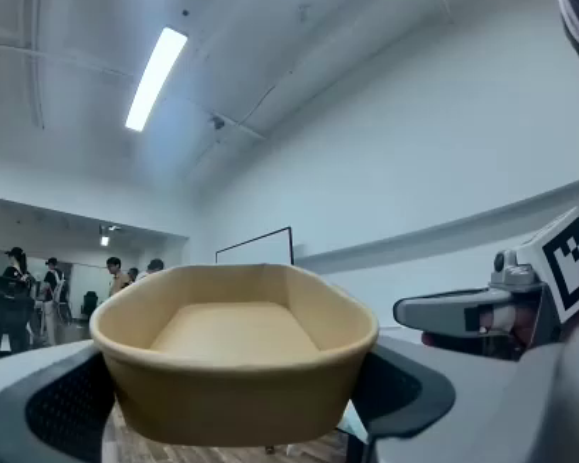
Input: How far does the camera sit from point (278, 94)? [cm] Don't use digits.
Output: two hundred sixteen centimetres
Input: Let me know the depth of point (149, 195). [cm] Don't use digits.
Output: two hundred ninety-one centimetres
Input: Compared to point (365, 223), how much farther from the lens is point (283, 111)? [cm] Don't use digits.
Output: seventy-six centimetres
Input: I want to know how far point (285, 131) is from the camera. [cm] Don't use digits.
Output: two hundred forty-four centimetres
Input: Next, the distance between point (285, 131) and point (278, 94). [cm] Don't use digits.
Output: forty-three centimetres
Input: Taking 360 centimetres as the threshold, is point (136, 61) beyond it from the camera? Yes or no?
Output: no
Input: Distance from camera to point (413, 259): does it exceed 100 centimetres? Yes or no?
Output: yes
